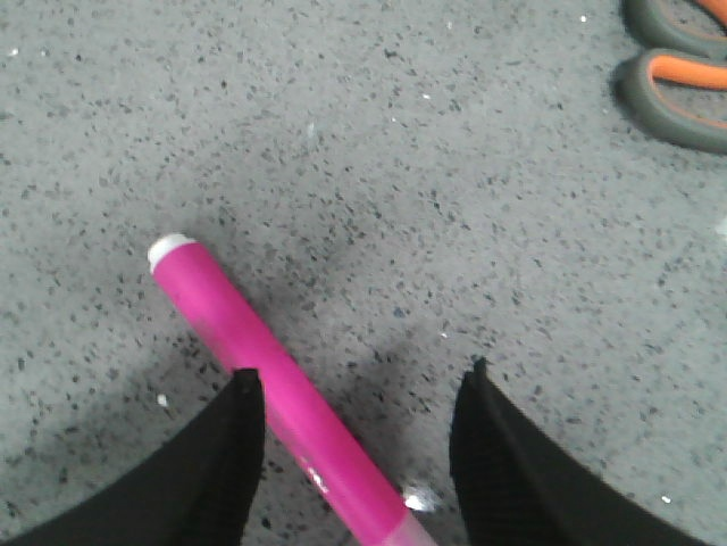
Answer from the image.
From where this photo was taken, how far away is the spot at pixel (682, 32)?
~21.0 cm
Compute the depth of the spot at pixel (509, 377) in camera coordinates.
~16.6 cm
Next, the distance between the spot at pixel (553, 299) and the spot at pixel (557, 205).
~3.2 cm
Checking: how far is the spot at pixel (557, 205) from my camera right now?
~18.6 cm
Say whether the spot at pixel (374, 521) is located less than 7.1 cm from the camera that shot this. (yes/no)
no
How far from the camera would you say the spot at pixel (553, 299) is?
~17.6 cm
